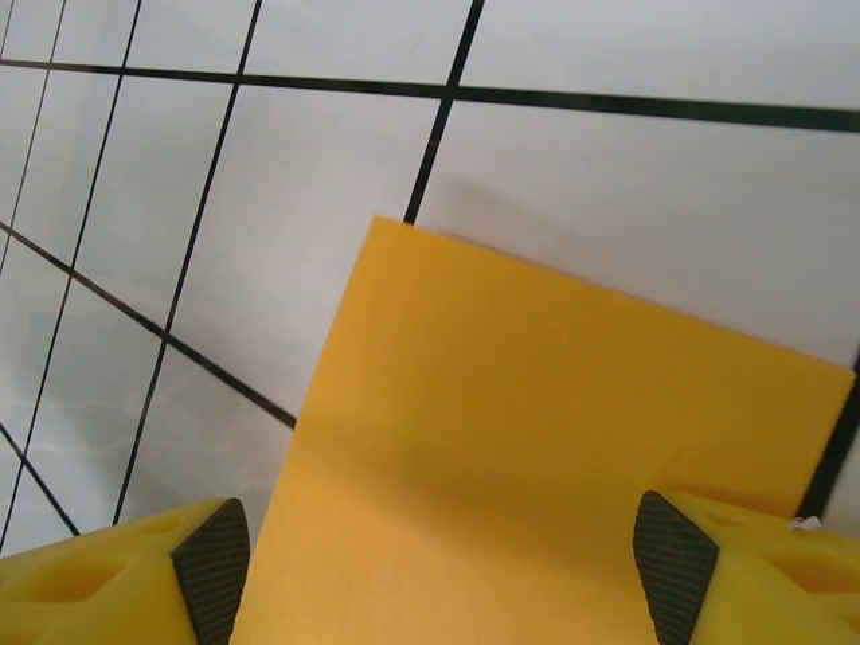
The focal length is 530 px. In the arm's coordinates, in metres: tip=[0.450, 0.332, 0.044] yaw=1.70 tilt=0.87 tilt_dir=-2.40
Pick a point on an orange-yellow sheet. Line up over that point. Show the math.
Orange-yellow sheet: at (500, 402)
Going straight down, the gripper lands at: (503, 509)
Gap right in the image: about 0.001 m
Gap up in the image: about 0.022 m
Image right, in the arm's axes = (cos(yaw), sin(yaw)) = (cos(1.70), sin(1.70)) = (-0.129, 0.992)
Image up, in the arm's axes = (-sin(yaw), cos(yaw)) = (-0.992, -0.129)
Move = gap right * image right + gap up * image up = 0.001 * (-0.129, 0.992) + 0.022 * (-0.992, -0.129) = (-0.022, -0.002) m
Goal = tip + move = (0.450, 0.332) + (-0.022, -0.002) = (0.428, 0.330) m
Distance to move = sqrt((-0.022)^2 + (-0.002)^2) = 0.022 m
Lined up before moving (within 0.02 m)? 0.022 >= 0.02, so no
